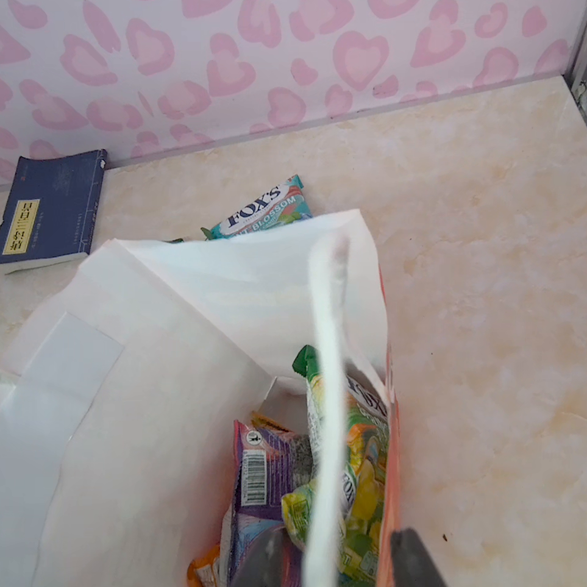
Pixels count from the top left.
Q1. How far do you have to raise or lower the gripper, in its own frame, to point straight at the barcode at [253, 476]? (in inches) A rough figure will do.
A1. 5 inches down

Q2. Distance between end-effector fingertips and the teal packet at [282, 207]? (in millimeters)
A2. 430 millimeters

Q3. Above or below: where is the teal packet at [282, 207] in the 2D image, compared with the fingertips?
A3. above

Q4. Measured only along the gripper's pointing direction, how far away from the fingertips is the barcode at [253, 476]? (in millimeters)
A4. 150 millimeters

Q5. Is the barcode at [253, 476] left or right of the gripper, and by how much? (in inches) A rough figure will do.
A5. 2 inches to the left

